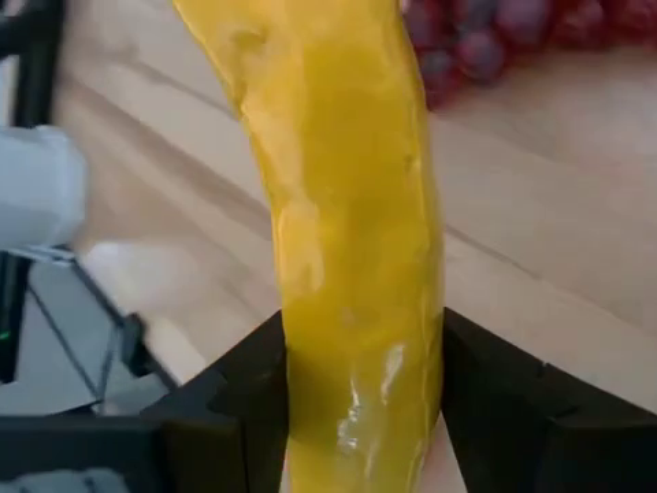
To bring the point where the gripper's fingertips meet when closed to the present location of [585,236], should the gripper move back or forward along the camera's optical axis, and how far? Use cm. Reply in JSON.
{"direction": "forward", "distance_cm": 7.6}

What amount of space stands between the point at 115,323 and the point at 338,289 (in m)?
0.422

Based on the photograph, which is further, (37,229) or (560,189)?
(37,229)

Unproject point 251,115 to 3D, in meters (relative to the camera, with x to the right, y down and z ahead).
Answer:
(-0.013, -0.022, 0.075)

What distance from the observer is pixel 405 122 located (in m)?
0.073

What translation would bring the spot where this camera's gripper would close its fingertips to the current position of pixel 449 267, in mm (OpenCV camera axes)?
(53, -9, 113)

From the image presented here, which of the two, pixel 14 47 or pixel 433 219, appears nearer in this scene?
pixel 433 219

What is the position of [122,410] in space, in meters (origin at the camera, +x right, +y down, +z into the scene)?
(-0.998, 0.791, 2.095)

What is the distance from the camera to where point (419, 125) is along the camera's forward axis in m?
0.075

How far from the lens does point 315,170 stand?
7.4cm

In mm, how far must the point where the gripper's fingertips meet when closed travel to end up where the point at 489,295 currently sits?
122

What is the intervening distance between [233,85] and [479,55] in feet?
0.409

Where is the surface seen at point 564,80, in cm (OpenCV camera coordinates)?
(9.9, -7.0, 18.7)

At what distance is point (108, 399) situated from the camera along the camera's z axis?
2.172 meters

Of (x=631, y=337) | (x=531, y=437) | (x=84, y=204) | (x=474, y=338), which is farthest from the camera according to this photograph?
(x=84, y=204)

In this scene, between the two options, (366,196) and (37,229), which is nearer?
(366,196)

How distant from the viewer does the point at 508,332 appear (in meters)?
0.206

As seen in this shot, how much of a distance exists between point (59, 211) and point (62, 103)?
0.446 feet

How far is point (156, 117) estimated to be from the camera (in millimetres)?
373

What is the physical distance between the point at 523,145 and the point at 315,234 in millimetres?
156

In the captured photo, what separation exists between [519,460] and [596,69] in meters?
0.173

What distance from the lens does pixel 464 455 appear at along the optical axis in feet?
0.277

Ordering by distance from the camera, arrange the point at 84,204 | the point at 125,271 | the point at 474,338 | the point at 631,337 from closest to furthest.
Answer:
1. the point at 474,338
2. the point at 631,337
3. the point at 125,271
4. the point at 84,204

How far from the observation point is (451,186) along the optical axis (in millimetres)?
220

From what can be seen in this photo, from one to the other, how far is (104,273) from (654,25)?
0.464 m

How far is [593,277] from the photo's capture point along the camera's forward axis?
0.184 meters

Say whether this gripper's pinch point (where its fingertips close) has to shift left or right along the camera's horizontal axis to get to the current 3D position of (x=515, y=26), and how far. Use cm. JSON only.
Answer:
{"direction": "right", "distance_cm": 5.8}
